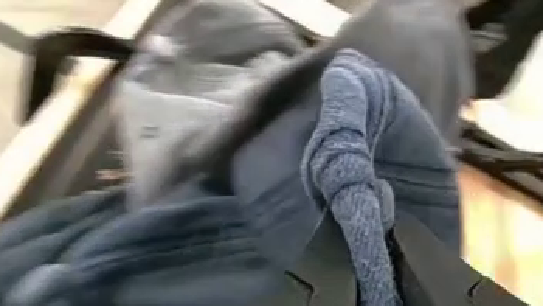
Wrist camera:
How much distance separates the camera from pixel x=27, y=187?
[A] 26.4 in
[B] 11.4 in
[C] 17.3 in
C
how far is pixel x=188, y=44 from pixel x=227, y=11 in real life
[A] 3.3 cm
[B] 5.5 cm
A
